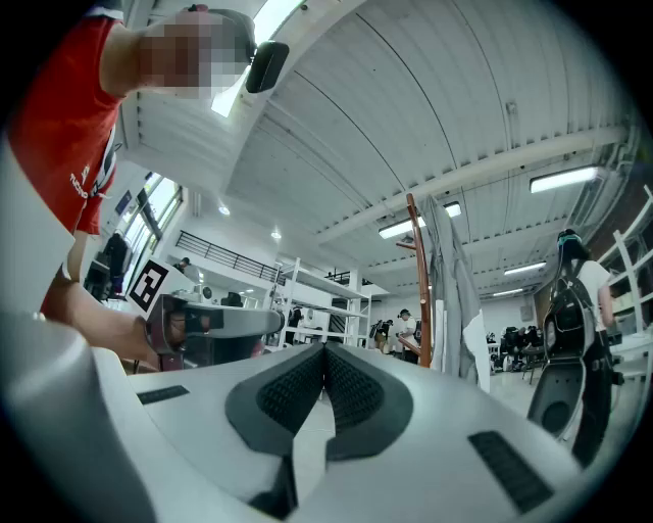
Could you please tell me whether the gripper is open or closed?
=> Closed, or nearly so
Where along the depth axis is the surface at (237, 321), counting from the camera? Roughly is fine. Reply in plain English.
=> The distance from the camera to the surface at (237, 321) comes out to 13cm.
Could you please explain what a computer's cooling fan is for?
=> It moves air through the computer to keep its parts from overheating.
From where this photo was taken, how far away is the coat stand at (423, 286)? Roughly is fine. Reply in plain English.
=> From the viewpoint of this photo, the coat stand at (423, 286) is 46cm away.
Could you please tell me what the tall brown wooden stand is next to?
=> Hanging grey cloth
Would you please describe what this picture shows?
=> A fisheye view from a gripper shows a large indoor workspace with a white ceiling, white shelves, a person in a red shirt close by on the left, and other people further back.
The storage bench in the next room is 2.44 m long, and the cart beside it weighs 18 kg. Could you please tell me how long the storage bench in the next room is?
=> The storage bench is 2.44 m long.
